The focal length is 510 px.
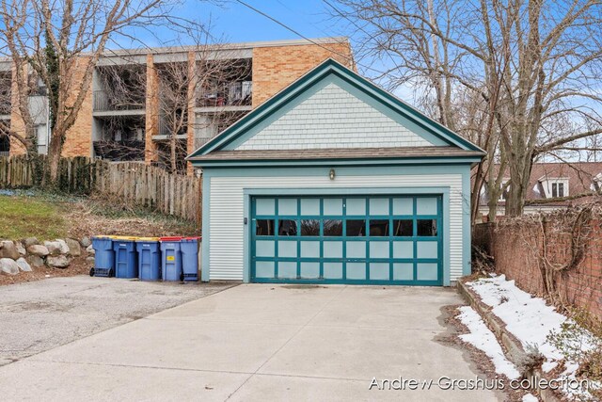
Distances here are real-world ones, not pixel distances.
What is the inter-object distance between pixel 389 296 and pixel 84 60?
27.5 meters

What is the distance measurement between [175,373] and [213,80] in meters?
24.7

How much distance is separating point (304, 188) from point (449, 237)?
13.0 feet

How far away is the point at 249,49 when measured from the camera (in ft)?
99.8

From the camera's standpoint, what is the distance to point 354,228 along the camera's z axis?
13.5 metres

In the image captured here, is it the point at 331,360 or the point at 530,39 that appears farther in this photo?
the point at 530,39

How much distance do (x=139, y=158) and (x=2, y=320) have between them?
2523cm

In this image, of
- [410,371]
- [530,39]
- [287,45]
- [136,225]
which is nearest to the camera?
[410,371]

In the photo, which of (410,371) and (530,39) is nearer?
(410,371)

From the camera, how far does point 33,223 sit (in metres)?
15.4

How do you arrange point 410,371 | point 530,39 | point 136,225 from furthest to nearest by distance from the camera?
point 136,225, point 530,39, point 410,371

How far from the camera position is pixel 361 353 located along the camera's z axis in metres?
6.45

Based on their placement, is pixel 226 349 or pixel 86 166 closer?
pixel 226 349

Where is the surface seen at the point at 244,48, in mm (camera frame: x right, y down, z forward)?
(-3386, -9068, 30078)

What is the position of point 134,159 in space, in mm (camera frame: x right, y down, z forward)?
(-10725, -2659, 32469)

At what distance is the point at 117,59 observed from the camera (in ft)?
102

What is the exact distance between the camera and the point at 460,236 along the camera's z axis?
42.4 feet

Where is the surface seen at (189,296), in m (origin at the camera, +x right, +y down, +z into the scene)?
(-2.48, 2.12, 11.27)

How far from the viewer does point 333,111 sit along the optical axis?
14.0 m

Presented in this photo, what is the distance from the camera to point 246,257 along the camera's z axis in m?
13.6

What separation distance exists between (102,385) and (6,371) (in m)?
1.26

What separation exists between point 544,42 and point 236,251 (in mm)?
9739

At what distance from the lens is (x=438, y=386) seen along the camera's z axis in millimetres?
5219
